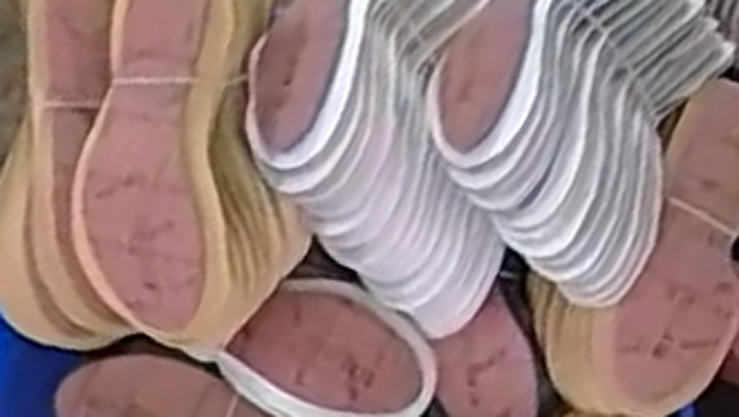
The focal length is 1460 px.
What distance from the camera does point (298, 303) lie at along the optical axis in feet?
3.416

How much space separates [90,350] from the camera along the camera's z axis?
3.469ft

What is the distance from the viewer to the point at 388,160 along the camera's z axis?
97.7 centimetres

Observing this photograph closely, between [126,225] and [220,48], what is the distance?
5.01 inches

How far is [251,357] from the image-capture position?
1.031m

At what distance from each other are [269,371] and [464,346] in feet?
0.467

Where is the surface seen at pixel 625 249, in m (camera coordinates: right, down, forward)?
(0.176, 0.028, 0.991)

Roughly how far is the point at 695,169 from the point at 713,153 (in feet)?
0.061

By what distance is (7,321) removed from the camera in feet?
3.505

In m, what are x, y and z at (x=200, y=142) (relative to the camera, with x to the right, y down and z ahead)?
(-0.107, -0.042, 0.931)

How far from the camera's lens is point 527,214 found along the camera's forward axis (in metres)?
0.982

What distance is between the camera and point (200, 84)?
0.925 m

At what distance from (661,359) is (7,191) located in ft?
1.559

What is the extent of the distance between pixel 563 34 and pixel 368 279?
0.724ft

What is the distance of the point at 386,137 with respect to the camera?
0.975 m

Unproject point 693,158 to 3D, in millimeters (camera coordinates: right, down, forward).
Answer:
(231, -36, 1034)

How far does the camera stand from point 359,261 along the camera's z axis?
1022 mm

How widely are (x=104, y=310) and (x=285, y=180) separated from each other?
7.00 inches

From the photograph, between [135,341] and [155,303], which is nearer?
[155,303]
